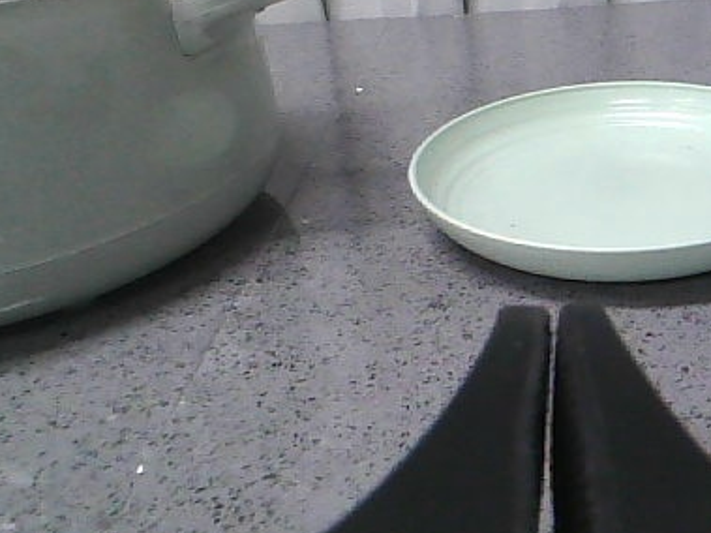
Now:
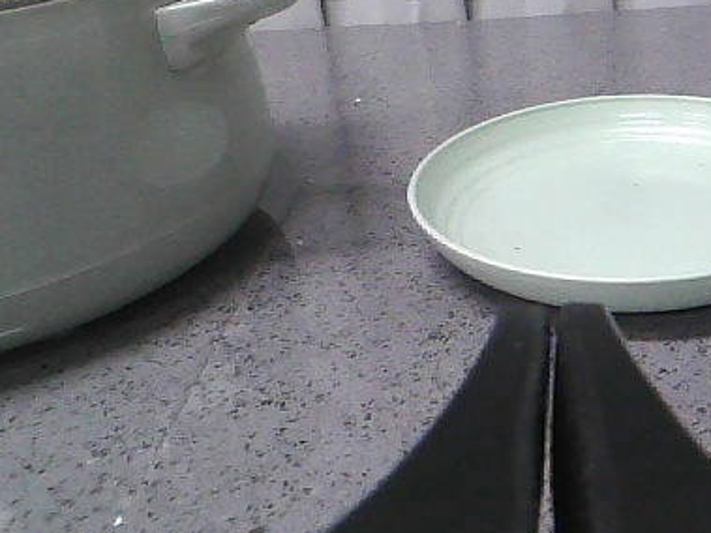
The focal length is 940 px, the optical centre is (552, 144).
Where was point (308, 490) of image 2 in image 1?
[317, 441]
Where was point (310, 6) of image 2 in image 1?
[311, 1]
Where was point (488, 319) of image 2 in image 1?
[485, 291]
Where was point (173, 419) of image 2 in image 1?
[189, 380]
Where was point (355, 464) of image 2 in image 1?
[361, 418]
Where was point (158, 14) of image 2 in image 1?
[172, 0]
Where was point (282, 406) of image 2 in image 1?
[291, 367]
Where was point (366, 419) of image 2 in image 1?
[371, 378]
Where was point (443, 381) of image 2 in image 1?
[442, 345]
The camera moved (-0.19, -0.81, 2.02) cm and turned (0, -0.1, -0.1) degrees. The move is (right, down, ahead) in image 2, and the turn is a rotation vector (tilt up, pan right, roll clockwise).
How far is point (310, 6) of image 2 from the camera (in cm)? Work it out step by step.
Same point in image 1: (311, 1)
Lens distortion: small
Without the rotation = (311, 1) rotated by (0, 0.1, 0.1) degrees = (313, 1)
Disparity in y = 1 − 6 = -5 px, too small to triangulate
Depth by eye ≈ 81.8 cm
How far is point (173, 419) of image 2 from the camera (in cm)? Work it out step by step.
Same point in image 1: (189, 380)
Lens distortion: small
Without the rotation = (189, 380) rotated by (0, 0.1, 0.1) degrees = (190, 379)
Disparity in y = 379 − 419 = -40 px
Pixels from centre = 379 − 144 = 235 px
Depth = (focal length × move down − pixels from centre × move ahead) / disparity = (940 × (-0.81) − 235 × 2.02) / (-40) = (-761.4 − 474.7) / (-40) = -1236.1 / (-40) = 30.9 cm
